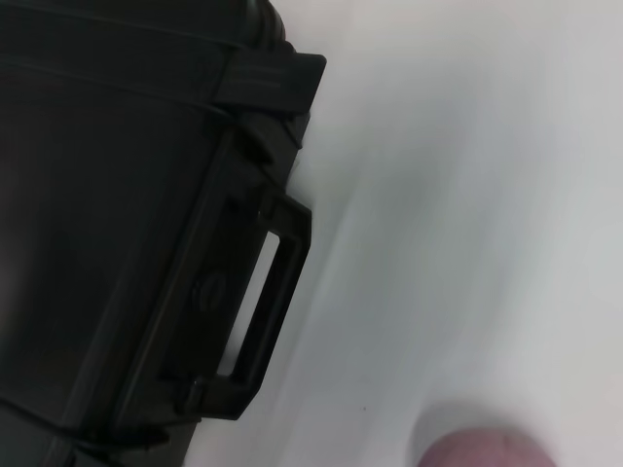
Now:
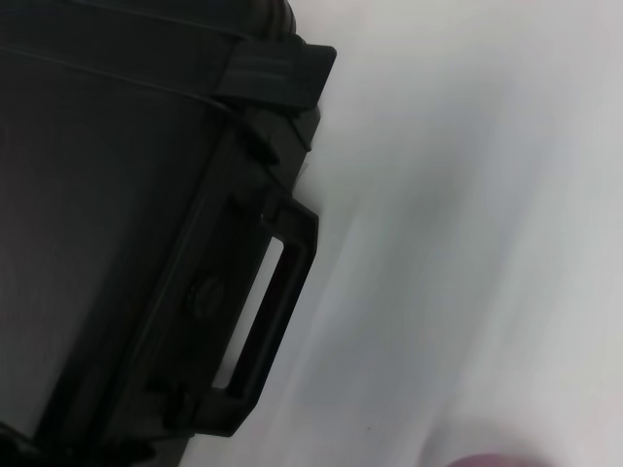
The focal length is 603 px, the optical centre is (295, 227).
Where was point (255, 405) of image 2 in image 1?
[258, 390]
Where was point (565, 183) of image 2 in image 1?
[541, 172]
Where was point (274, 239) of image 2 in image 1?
[270, 234]
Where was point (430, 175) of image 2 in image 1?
[416, 169]
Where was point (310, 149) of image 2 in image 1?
[301, 147]
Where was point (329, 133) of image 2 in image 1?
[319, 131]
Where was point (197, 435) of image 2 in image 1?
[204, 419]
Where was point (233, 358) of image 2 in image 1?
[235, 347]
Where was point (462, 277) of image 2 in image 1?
[448, 264]
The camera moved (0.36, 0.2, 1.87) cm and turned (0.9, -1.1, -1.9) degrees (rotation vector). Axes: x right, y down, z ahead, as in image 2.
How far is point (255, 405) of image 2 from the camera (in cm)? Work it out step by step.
In image 1: (258, 390)
Lens distortion: small
With the camera's turn undone = (258, 390) rotated by (-0.9, 1.1, 1.9) degrees = (264, 399)
Parallax in x = 264 − 255 = 9 px, too small to triangulate
Depth ≈ 31.0 cm
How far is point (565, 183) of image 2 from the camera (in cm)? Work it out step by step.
In image 1: (541, 172)
Lens distortion: small
With the camera's turn undone = (541, 172) rotated by (-0.9, 1.1, 1.9) degrees = (556, 190)
Parallax in x = 556 − 565 = -9 px, too small to triangulate
Depth ≈ 31.2 cm
